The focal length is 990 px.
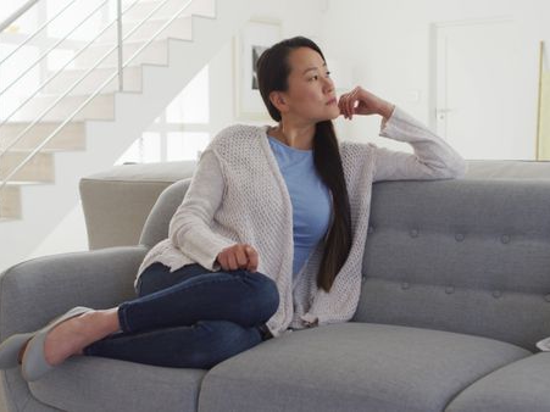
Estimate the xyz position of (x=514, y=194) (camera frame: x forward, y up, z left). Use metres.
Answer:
(2.49, 0.03, -0.60)

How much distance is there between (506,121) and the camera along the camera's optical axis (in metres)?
8.92

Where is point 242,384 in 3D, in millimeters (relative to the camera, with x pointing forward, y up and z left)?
(2111, -380, 70)

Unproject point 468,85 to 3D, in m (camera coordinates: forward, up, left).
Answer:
(9.20, 1.12, -1.80)

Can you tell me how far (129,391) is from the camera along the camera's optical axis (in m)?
2.24

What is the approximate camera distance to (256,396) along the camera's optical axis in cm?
208

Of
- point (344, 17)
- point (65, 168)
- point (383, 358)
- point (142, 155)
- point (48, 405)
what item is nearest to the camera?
point (383, 358)

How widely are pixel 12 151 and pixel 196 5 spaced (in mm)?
2013

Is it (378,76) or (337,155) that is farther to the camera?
(378,76)

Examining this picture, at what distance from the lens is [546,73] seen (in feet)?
28.0

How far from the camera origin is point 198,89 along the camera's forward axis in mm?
8979

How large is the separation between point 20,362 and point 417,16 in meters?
7.65

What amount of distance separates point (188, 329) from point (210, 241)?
0.91ft

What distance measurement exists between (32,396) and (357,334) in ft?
2.71

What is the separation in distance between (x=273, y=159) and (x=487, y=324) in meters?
0.71

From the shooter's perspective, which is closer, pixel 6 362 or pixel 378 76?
pixel 6 362

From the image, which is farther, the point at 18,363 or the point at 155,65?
the point at 155,65

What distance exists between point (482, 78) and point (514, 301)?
6.95m

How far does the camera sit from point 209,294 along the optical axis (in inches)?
90.3

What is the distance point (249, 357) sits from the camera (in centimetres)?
220

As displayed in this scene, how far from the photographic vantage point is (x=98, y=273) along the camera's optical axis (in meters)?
2.66

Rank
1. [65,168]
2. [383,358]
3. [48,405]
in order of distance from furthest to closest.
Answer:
[65,168] → [48,405] → [383,358]

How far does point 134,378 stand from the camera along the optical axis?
2.25 metres
